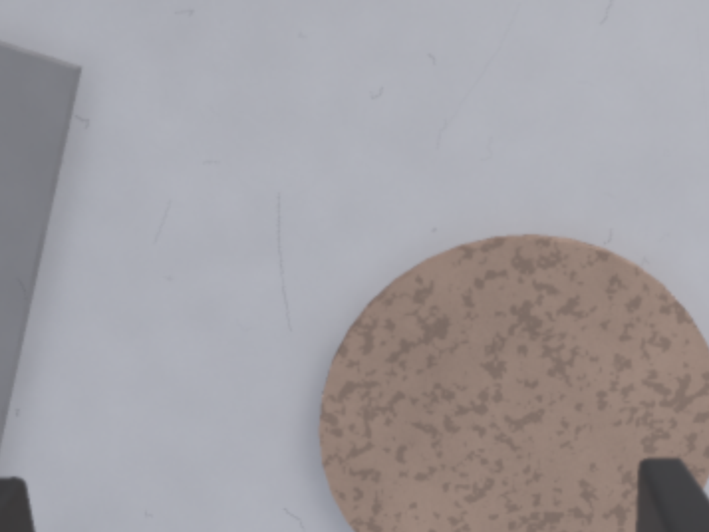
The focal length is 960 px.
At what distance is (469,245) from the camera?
20.0cm

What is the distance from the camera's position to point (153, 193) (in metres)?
0.202

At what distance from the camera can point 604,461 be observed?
0.695ft

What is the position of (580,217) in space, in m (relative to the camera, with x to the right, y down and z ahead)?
(0.048, -0.010, 0.199)

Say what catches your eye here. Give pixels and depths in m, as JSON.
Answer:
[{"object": "coaster", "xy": [513, 415], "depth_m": 0.209}]

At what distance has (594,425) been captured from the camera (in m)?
0.209

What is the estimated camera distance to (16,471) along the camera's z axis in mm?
223

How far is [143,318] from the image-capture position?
0.211m

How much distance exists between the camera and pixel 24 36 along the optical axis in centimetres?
19.4

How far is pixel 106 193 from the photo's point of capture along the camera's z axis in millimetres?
202

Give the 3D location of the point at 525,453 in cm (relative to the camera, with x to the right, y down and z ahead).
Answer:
(3.8, 4.2, 21.2)
